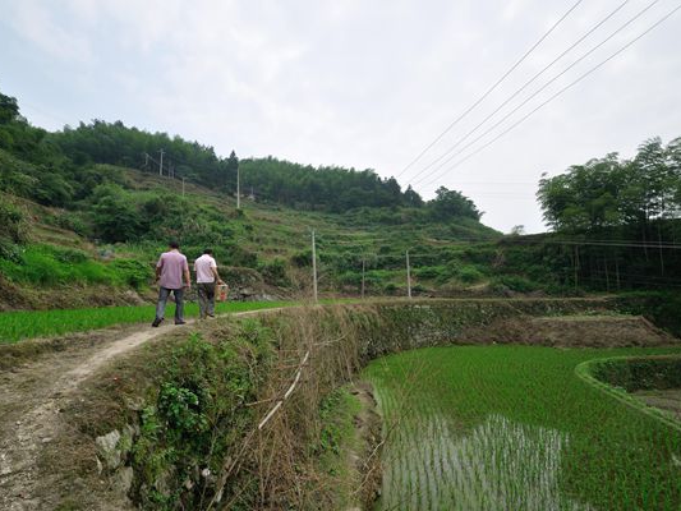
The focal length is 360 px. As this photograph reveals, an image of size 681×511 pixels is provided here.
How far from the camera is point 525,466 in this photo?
19.5 ft

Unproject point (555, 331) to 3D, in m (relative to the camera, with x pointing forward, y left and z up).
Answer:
(21.10, -12.39, -4.40)

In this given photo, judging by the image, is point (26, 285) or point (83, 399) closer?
point (83, 399)

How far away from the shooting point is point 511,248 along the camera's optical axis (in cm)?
4152

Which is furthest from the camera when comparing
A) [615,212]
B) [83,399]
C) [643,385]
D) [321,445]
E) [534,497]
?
[615,212]

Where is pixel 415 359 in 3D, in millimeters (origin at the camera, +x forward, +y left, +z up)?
(15226, -3150, -4374)

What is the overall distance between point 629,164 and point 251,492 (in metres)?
41.4

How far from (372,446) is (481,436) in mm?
2212

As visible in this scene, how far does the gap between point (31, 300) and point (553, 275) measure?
3897 centimetres

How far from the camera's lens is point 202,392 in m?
4.76

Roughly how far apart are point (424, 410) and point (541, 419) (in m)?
2.52

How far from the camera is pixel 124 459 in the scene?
3283 mm

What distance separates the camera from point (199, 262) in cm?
855

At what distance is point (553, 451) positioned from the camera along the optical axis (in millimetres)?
6466

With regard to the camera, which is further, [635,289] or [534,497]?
[635,289]

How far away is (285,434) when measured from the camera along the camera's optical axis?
176 inches

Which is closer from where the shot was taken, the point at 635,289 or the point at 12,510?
the point at 12,510

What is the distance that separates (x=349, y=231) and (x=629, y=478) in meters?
52.2

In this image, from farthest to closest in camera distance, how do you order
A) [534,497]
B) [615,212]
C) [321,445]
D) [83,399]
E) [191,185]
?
[191,185], [615,212], [321,445], [534,497], [83,399]

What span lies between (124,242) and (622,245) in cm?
4302

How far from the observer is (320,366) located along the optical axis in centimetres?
783

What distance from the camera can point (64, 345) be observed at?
5.43 metres

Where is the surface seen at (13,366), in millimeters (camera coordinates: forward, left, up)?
(4363, 4012, -1355)
